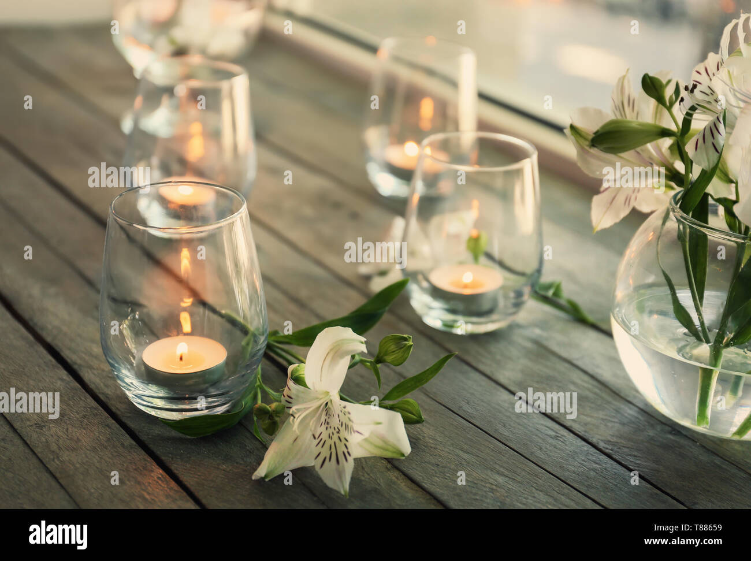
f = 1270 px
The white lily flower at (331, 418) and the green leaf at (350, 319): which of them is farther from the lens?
green leaf
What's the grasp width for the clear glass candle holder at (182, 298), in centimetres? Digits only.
7.1
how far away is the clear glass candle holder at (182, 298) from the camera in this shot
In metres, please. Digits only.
0.572
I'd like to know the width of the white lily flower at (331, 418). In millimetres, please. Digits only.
67
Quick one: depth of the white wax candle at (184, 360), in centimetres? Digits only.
56.5
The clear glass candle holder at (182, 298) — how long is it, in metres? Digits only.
0.105
